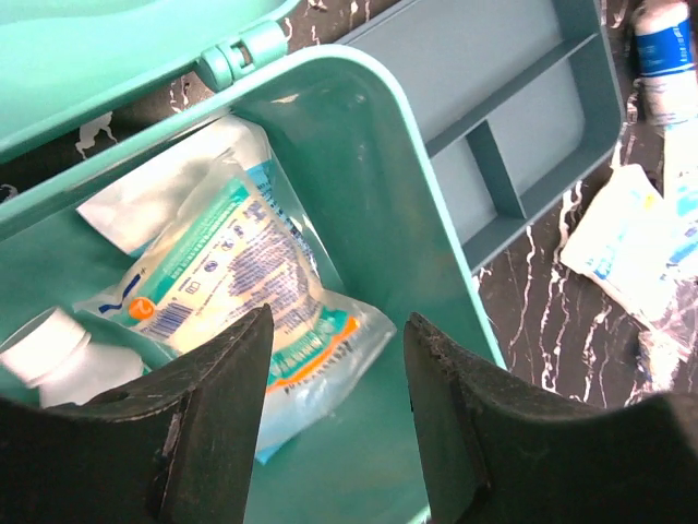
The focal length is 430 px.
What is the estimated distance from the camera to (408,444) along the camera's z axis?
0.181 m

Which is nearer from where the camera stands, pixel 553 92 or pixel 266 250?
pixel 266 250

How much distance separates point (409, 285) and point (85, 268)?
151 mm

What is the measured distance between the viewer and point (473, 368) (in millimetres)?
92

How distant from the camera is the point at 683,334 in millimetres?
368

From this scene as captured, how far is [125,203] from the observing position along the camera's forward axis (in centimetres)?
17.1

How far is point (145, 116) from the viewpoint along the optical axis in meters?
0.199

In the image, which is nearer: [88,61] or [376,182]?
[88,61]

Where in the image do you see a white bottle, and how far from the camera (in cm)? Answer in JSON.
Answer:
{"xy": [49, 349], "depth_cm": 17.0}

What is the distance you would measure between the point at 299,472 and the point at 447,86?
232mm

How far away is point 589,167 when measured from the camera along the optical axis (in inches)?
11.49

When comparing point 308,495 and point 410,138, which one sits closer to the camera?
point 410,138

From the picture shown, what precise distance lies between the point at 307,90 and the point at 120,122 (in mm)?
108

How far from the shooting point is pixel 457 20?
10.05 inches

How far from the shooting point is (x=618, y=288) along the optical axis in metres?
0.346

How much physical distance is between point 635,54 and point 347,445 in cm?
35.8

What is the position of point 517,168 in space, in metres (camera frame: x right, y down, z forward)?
(0.124, -0.068, 0.300)

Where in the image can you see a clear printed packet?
[235,278]

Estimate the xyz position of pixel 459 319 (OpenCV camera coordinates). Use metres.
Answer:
(0.043, 0.020, 0.156)

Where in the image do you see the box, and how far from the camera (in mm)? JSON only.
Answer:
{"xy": [393, 186], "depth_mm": 141}
